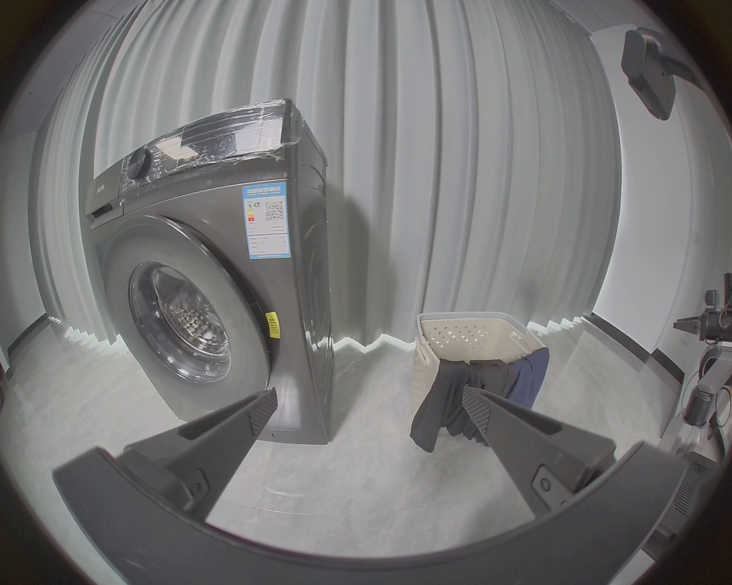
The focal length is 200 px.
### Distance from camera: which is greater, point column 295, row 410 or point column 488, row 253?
Point column 488, row 253, I'd say.

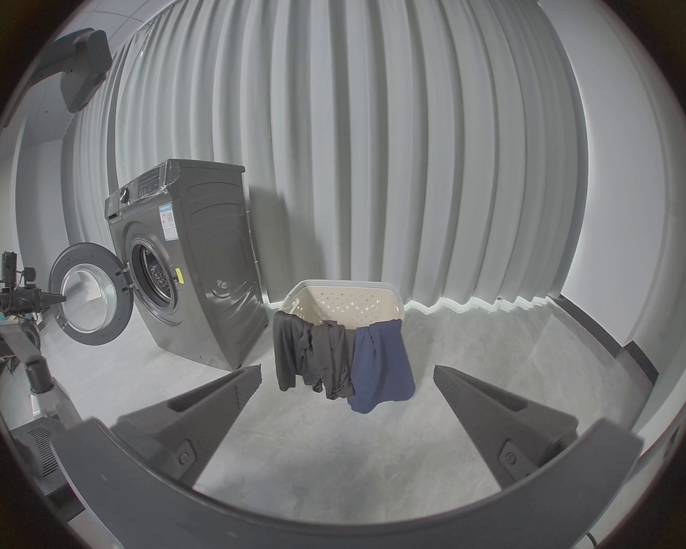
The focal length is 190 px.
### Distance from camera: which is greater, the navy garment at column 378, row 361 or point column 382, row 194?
Point column 382, row 194, I'd say.

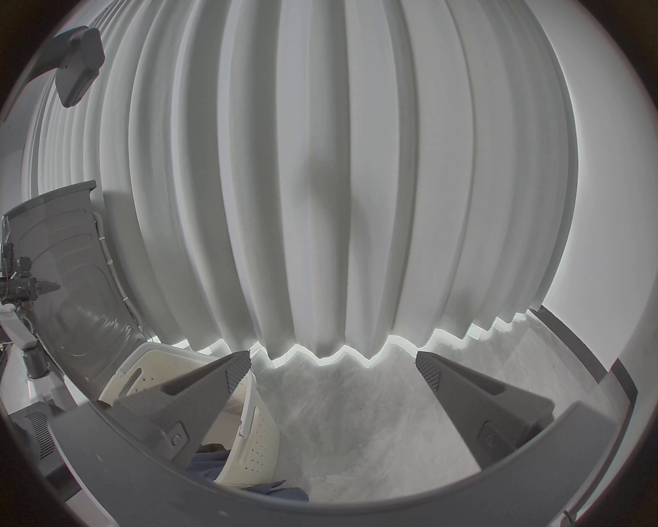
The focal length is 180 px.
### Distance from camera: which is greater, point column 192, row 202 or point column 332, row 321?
Point column 332, row 321, I'd say.

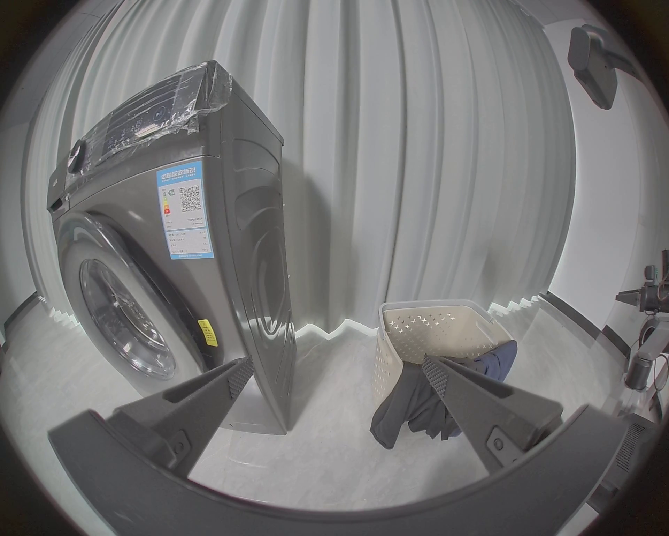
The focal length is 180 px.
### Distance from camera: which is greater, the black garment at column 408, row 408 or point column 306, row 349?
Point column 306, row 349, I'd say.

